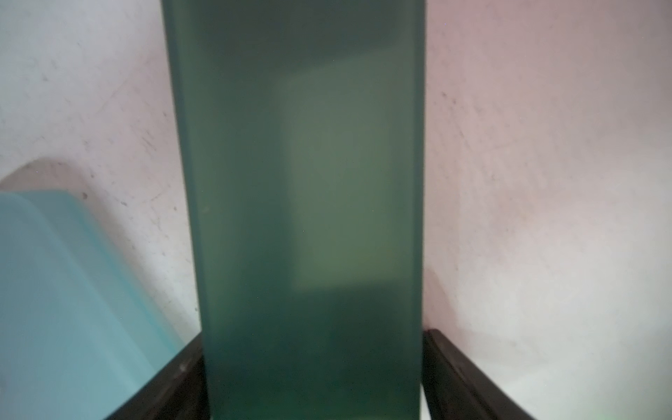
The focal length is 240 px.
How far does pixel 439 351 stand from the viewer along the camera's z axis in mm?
84

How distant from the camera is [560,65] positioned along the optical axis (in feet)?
0.269

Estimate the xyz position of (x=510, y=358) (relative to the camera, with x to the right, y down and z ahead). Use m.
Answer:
(0.077, 0.059, 0.100)

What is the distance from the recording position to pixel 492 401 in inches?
2.53

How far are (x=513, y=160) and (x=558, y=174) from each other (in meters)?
0.017

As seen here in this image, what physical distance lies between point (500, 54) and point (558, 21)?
2.0 cm

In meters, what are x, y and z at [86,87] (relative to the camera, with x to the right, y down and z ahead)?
(-0.094, -0.044, 0.091)

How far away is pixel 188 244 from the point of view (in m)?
0.099

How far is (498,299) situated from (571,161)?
0.055 m

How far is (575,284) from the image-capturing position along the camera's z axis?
0.093m

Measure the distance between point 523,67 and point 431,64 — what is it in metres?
0.032

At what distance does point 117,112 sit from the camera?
3.62 inches

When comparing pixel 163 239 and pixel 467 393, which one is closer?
pixel 467 393

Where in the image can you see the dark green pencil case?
(309, 182)

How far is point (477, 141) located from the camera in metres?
0.087

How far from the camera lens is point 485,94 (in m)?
0.085

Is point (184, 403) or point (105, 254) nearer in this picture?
point (184, 403)

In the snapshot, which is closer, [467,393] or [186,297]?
[467,393]
